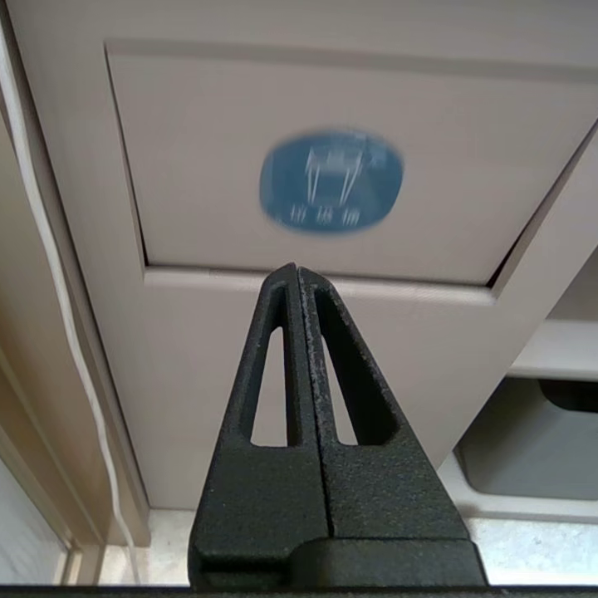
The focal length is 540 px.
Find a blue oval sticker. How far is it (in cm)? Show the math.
Position in the image: (333, 171)
Opposite edges: (260, 181), (401, 181)
Span in the image = 401 - 260 = 141 px
Actual span ≈ 10.3 cm
Depth = focal length × actual span / span in the image = 540 × 10.3 / 141 = 39.4 cm
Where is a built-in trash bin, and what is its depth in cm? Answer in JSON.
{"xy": [566, 438], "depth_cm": 70.3}
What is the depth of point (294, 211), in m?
0.423
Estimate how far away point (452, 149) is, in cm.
36.4
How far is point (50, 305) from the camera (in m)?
0.443
